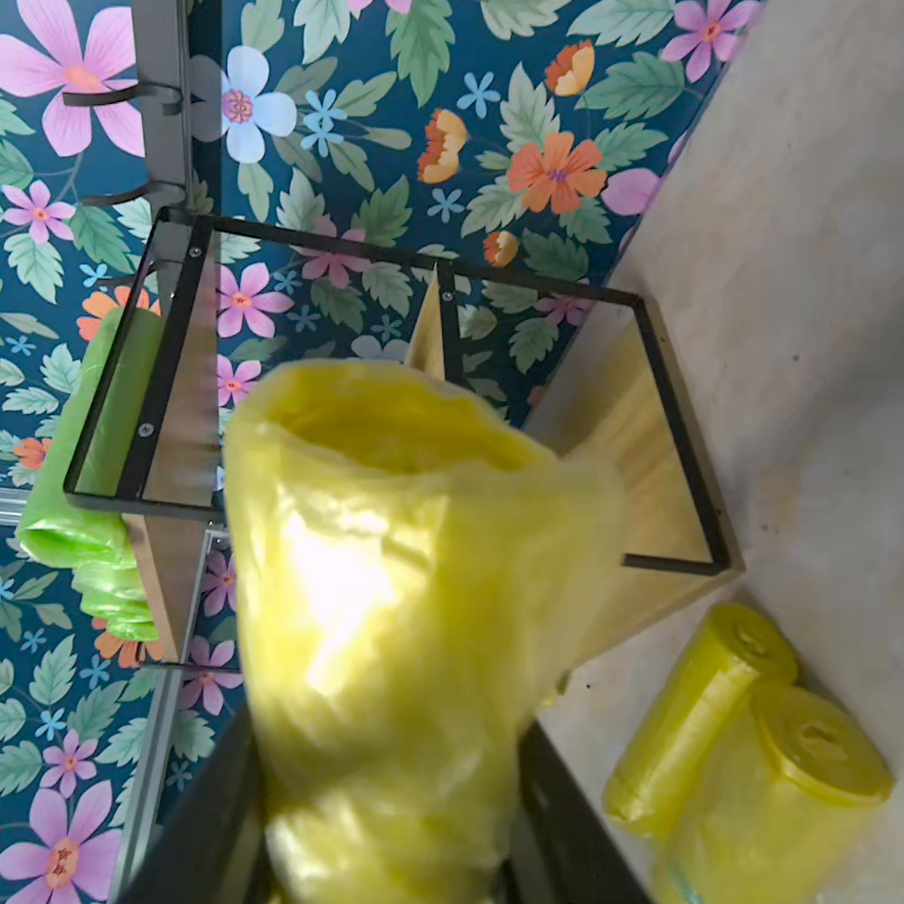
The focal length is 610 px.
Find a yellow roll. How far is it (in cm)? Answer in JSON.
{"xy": [738, 654], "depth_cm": 29.5}
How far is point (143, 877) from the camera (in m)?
0.06
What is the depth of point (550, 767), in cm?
7.6
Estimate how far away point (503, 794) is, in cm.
7.5
